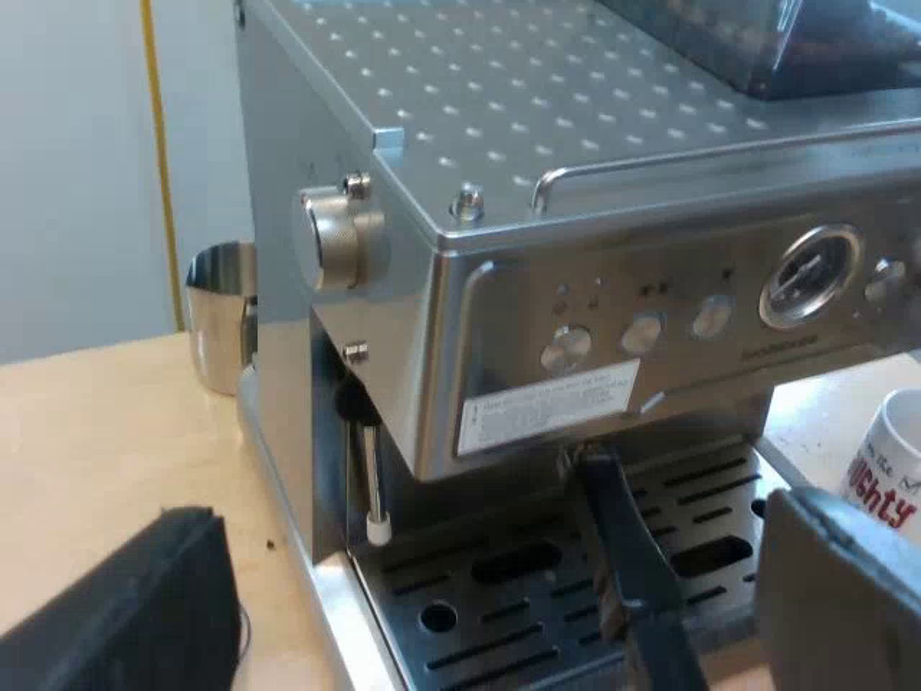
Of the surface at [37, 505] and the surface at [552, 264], the surface at [552, 264] is higher.
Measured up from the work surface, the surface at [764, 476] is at 5.6 centimetres.
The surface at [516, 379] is 25.8 centimetres above the work surface.
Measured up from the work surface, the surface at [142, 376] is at 0.0 centimetres.
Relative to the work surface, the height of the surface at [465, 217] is 31.5 centimetres.
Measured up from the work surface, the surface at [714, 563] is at 4.9 centimetres.
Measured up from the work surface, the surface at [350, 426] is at 14.4 centimetres.
